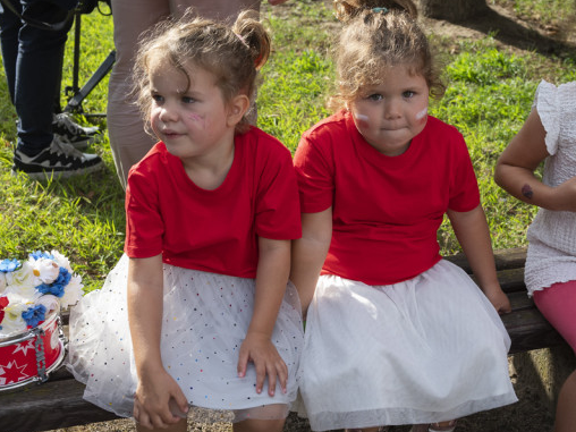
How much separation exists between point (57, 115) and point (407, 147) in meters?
2.61

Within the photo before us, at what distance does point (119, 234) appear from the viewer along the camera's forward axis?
12.1ft

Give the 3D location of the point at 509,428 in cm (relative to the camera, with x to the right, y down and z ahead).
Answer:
(70, 67, 270)

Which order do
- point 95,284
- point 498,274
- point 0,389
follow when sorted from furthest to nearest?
1. point 95,284
2. point 498,274
3. point 0,389

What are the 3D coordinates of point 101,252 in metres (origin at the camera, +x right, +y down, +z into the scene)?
(-0.74, 0.15, 3.59)

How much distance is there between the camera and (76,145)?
444cm

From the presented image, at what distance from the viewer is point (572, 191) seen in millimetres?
2330

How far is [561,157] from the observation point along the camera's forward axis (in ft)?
8.02

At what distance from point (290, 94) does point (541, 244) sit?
2.57 metres

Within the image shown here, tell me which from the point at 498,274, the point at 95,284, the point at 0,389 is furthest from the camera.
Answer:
the point at 95,284

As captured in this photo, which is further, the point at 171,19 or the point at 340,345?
the point at 171,19

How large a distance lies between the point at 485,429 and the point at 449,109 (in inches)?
91.8

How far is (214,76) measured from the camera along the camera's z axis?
2.14 metres

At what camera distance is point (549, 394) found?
2696 millimetres

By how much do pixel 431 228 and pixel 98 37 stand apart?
171 inches

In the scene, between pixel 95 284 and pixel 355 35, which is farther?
pixel 95 284

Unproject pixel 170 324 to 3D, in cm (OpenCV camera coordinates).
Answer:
(-29, 28, 225)

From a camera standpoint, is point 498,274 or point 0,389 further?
point 498,274

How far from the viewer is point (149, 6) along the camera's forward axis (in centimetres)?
312

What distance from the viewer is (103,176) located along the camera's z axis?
4.21 meters

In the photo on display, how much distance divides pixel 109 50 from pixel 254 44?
152 inches

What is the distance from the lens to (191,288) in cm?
232

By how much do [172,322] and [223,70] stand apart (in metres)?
0.65
